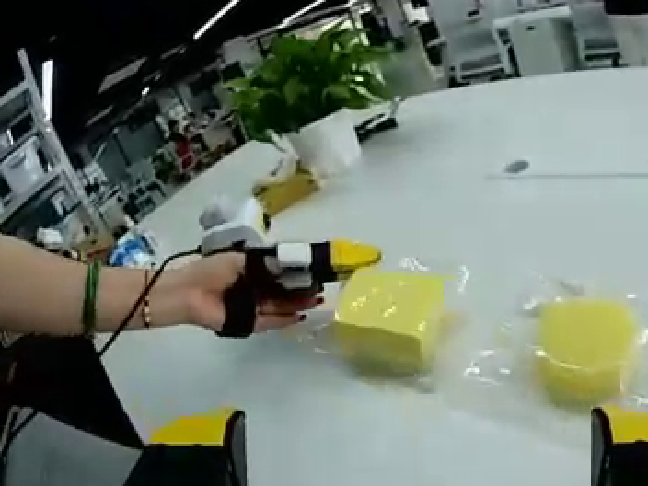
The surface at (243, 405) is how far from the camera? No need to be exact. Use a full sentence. The surface at (243, 405) appears at a camera distance of 15in.
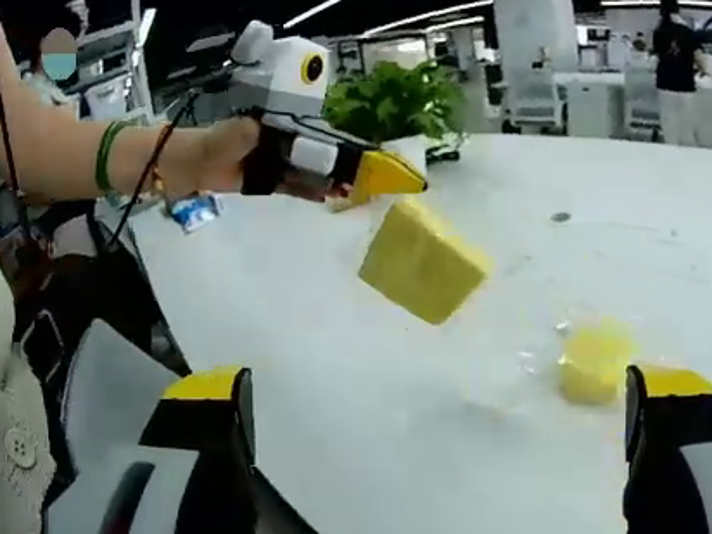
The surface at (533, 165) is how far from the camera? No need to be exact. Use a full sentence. The surface at (533, 165) appears at a camera distance of 33in.
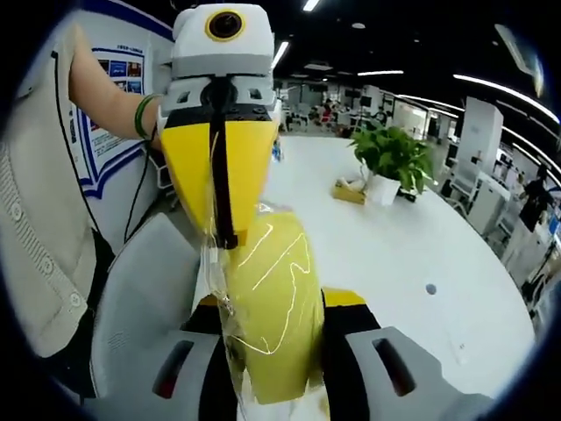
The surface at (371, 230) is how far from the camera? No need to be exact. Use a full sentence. The surface at (371, 230) appears at a camera distance of 22in.
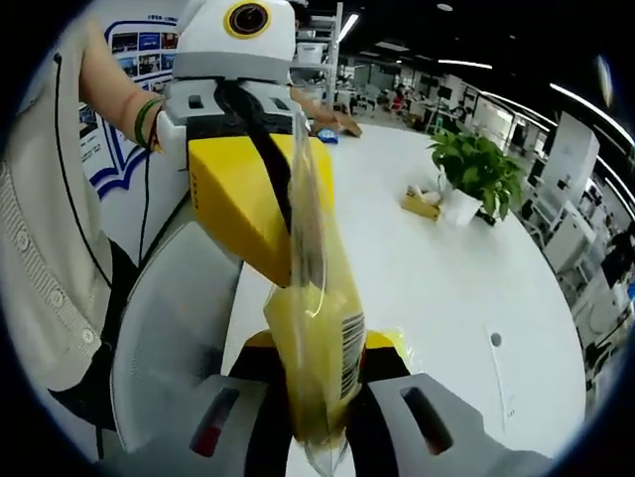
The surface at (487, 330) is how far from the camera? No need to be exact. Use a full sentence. The surface at (487, 330) appears at a camera distance of 14in.
